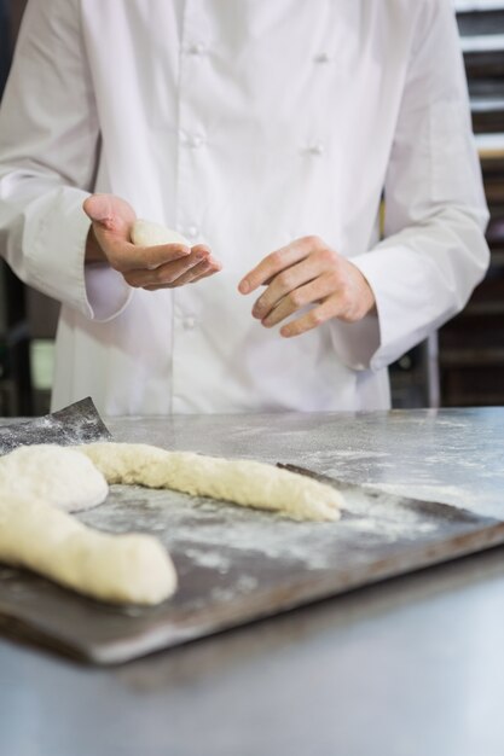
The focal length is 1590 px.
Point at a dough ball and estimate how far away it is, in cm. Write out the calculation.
Position in the image: (155, 234)
Endpoints: (132, 231), (189, 242)
Size in the image = √((189 - 132)² + (242 - 231)²) = 58 px
Real size ≈ 7.2 cm
Distance from the camera = focal length × real size / size in the image = 1590 × 7.2 / 58 = 197.4 cm
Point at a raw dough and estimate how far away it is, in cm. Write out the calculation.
Position in the image: (216, 478)
Endpoints: (79, 447), (342, 505)
Size in the image = √((342 - 79)² + (505 - 447)²) = 269 px
Real size ≈ 25.4 cm
Distance from the camera = focal length × real size / size in the image = 1590 × 25.4 / 269 = 150.1 cm
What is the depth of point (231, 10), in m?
2.206
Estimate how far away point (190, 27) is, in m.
2.206
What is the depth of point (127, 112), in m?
2.211
